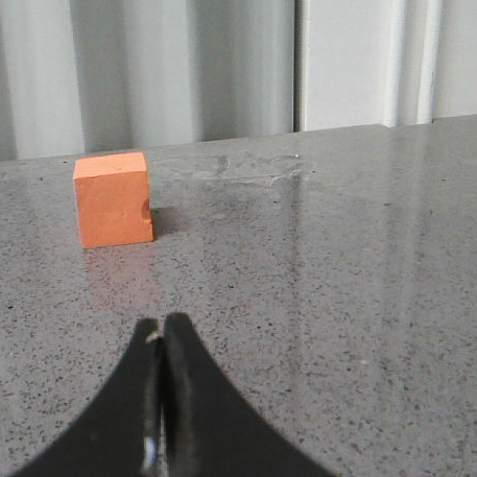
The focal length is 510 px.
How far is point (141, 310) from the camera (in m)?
0.307
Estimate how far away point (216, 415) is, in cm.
7.5
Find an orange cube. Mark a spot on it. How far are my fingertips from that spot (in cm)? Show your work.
Where the fingertips would meet: pixel (171, 354), depth: about 11.7 cm
Orange cube: pixel (112, 182), depth: about 39.2 cm
Ahead = object depth - fingertip depth = 39.2 - 11.7 = 27.5 cm
Right of the fingertips: about -4.4 cm
Down from the fingertips: about -5.7 cm
Straight-line distance = sqrt(ahead^2 + right^2 + down^2) = sqrt(27.5^2 + (-4.4)^2 + (-5.7)^2) = 28.4 cm
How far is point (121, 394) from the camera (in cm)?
8.1
